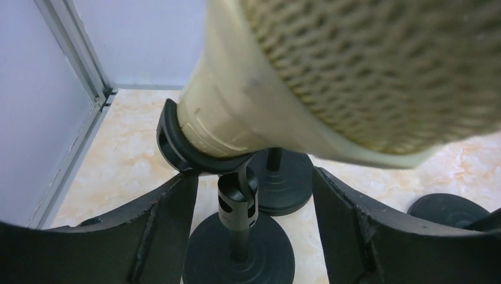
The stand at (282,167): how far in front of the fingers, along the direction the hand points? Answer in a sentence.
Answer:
Looking down the gripper's axis, the fingertips are behind the stand at (282,167) by 0.104 metres.
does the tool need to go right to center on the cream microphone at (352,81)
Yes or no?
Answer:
Yes
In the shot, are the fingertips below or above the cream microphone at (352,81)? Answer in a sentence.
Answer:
The fingertips appear below the cream microphone at (352,81) in the shot.
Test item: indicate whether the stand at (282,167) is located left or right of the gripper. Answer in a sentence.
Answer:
To grasp the stand at (282,167), the jaws have to slide right.
